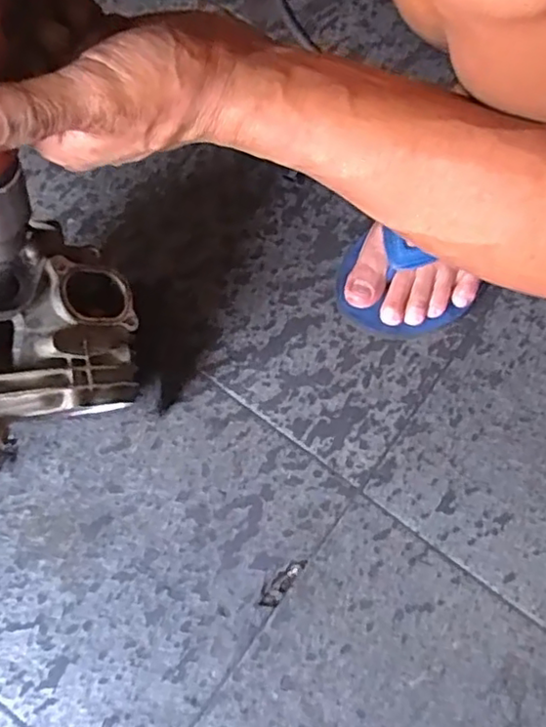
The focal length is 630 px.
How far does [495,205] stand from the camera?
0.29 metres

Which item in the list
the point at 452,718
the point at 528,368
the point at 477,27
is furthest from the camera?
the point at 528,368

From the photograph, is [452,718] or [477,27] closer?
[477,27]

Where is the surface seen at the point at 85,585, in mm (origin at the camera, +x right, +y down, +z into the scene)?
(-150, 178, 499)

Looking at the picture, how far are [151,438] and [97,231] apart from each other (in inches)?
7.69

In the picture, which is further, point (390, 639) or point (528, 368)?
point (528, 368)

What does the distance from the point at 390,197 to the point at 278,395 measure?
264 mm

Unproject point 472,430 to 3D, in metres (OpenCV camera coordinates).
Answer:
(0.165, 0.056, 0.530)

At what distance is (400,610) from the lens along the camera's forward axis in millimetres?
499

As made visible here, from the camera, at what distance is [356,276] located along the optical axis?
1.731 feet

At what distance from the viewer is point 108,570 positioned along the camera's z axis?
0.50 meters

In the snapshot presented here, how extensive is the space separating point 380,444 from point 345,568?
10.4cm

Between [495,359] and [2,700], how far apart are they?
48.3 cm

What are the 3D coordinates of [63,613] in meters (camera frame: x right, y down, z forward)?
(-0.167, 0.199, 0.495)

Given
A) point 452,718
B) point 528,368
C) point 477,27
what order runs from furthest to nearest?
1. point 528,368
2. point 452,718
3. point 477,27

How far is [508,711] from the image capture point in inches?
18.97

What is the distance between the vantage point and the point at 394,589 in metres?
0.50

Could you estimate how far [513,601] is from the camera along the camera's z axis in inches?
19.77

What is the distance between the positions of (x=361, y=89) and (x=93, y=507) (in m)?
0.38

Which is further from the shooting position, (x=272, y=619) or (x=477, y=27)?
(x=272, y=619)

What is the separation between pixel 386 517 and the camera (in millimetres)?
516

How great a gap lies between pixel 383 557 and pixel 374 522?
2.8cm

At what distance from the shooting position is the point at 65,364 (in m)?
0.38
